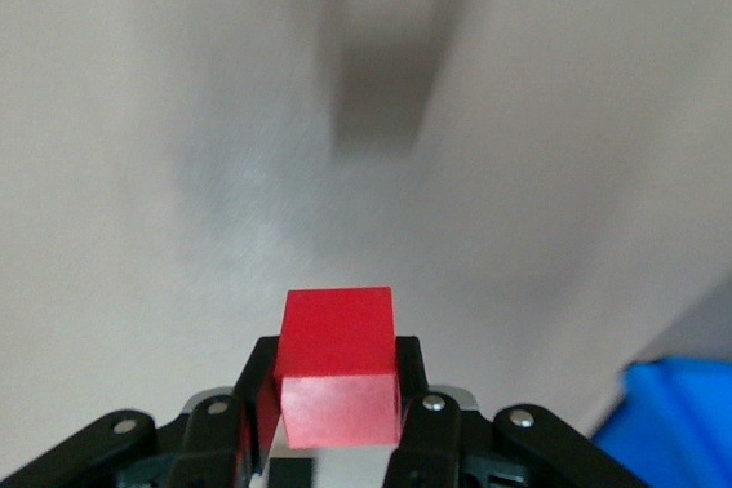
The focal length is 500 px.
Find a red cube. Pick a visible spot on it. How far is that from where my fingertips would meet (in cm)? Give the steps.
Where the fingertips would meet: pixel (338, 362), depth ≈ 16.4 cm
Red cube: pixel (335, 372), depth ≈ 14.4 cm
Ahead = object depth - fingertip depth = 14.4 - 16.4 = -2.0 cm
Right of the fingertips ≈ 0.0 cm
Down from the fingertips ≈ -0.4 cm
Straight-line distance = √(ahead² + right² + down²) = √((-2.0)² + 0.0² + (-0.4)²) = 2.0 cm
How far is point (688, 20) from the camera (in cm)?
20.7
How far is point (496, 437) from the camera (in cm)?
10.8
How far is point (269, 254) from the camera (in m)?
0.263
